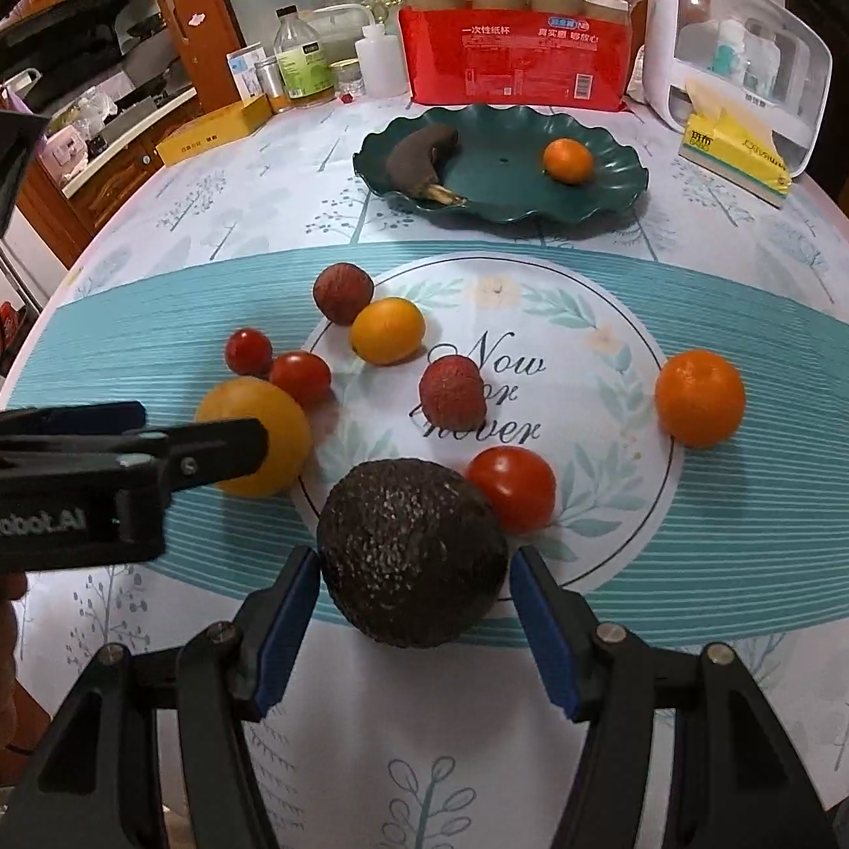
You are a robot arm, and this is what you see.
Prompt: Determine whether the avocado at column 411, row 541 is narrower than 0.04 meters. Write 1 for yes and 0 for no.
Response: 0

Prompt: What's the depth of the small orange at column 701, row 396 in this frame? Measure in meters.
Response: roughly 0.134 meters

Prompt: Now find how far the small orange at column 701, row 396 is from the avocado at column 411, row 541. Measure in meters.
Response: roughly 0.132 meters

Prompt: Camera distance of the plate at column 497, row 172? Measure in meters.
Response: roughly 0.257 meters

